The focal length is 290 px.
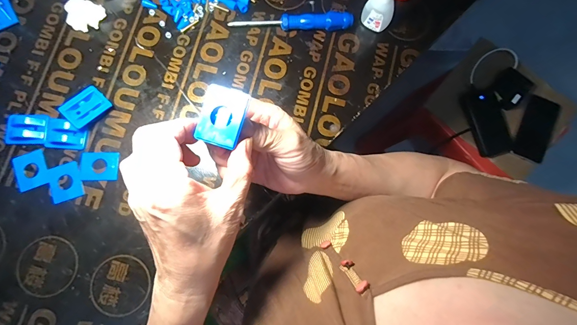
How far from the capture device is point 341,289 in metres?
0.240

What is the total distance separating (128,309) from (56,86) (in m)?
0.275

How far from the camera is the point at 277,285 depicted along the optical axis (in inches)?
10.98

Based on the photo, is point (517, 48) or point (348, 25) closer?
point (348, 25)

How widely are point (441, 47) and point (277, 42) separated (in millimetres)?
991

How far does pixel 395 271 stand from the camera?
22.3 cm

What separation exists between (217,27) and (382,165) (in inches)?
10.58

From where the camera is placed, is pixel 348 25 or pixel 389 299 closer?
pixel 389 299

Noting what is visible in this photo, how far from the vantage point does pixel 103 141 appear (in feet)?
1.114

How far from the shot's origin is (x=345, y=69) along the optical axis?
36.3 cm

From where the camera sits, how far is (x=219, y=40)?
0.365m

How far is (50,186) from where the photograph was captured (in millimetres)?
328

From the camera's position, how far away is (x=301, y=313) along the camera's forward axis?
23.9 cm

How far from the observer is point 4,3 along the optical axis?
35.7 cm

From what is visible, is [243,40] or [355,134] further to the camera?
[355,134]

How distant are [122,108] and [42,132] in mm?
91

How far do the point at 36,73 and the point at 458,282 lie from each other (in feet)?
1.610

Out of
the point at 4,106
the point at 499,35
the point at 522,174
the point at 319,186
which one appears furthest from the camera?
the point at 499,35

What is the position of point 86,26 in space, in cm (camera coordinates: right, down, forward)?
(-24.9, -16.8, 35.5)

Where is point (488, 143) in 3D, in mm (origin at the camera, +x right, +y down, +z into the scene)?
(481, -46, 683)

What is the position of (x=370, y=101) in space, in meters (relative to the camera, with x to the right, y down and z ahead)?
(0.103, -0.076, 0.356)

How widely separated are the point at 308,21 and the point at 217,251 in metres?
0.290

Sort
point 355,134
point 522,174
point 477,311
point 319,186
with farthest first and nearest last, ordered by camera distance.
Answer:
point 355,134, point 522,174, point 319,186, point 477,311
